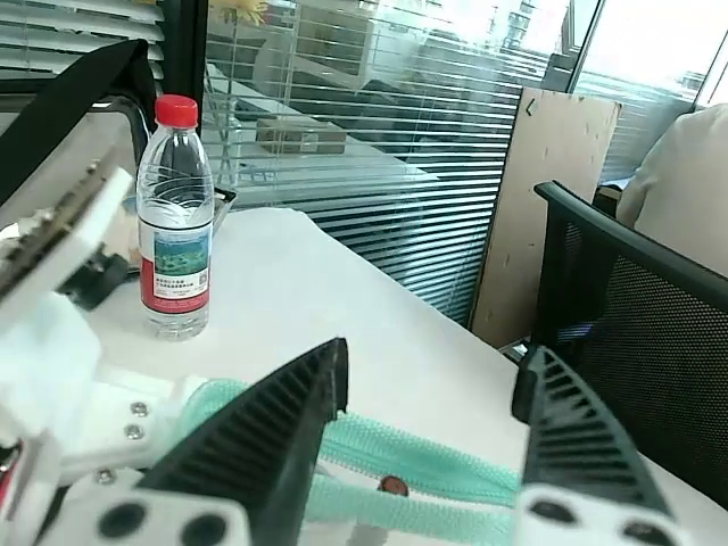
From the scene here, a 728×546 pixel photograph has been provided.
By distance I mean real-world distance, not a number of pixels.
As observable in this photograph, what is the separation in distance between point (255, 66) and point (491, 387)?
20.92 inches

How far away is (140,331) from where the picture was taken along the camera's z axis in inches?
18.41

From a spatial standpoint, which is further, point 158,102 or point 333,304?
point 333,304

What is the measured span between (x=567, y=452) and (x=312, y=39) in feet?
2.537

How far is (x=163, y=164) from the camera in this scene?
38.4cm

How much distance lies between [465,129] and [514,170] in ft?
0.446

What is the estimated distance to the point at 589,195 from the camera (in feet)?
4.187

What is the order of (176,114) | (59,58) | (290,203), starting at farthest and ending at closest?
(290,203), (59,58), (176,114)

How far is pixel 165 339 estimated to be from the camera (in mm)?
452

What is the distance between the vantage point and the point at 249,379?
1.490 ft

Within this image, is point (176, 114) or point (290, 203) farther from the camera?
point (290, 203)

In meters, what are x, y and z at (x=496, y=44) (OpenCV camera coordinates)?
(0.245, -0.461, 1.039)

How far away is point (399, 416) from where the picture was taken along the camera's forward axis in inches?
18.05

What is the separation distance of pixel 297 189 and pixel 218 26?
0.896 ft

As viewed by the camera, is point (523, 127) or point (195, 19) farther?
point (523, 127)

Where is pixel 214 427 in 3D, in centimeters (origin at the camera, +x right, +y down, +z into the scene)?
(-3.1, 2.9, 9.8)

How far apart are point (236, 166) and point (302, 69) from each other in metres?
0.176

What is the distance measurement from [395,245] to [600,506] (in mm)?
1013

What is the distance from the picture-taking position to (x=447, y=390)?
0.505 meters

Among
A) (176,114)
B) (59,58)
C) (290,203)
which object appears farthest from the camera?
(290,203)

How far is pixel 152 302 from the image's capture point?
16.72 inches

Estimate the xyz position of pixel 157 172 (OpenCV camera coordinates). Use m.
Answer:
(-0.163, -0.076, 0.385)

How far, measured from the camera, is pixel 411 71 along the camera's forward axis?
3.015ft
